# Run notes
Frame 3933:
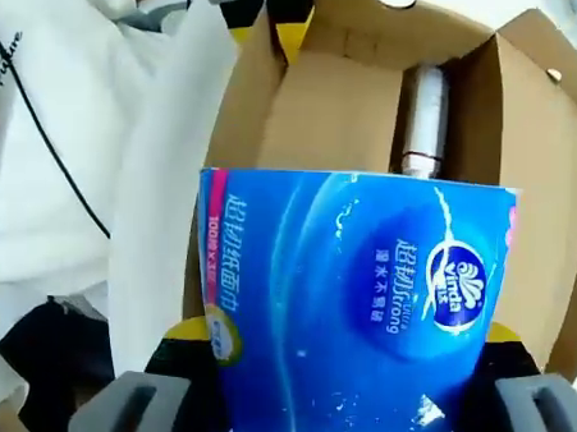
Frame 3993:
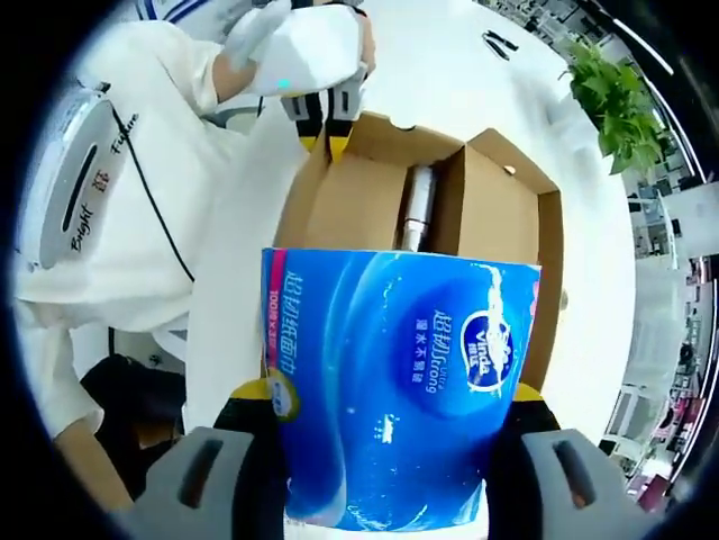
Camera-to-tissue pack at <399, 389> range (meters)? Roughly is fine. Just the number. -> 0.06
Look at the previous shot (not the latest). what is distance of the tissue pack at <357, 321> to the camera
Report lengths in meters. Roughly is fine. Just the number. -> 0.06
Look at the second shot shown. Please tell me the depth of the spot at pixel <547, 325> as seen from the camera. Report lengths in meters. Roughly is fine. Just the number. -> 0.24
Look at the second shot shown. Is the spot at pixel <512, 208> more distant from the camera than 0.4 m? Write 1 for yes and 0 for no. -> 0
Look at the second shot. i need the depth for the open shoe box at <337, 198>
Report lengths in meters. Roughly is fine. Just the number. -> 0.28
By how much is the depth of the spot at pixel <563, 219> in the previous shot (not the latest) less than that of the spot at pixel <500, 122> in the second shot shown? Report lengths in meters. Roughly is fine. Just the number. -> 0.25
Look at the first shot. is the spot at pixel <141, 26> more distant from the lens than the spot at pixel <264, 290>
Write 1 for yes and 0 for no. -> 1
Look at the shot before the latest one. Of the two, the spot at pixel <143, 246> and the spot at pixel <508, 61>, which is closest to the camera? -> spot at pixel <508, 61>
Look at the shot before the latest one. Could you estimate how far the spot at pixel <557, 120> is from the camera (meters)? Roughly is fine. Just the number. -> 0.12
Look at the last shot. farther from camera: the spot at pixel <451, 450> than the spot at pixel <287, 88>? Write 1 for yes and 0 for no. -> 0
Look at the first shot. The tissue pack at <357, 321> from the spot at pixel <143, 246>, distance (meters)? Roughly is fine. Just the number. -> 0.23
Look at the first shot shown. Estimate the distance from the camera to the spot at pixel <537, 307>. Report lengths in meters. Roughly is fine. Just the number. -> 0.12
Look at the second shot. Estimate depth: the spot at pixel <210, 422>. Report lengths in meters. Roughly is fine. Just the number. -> 0.22
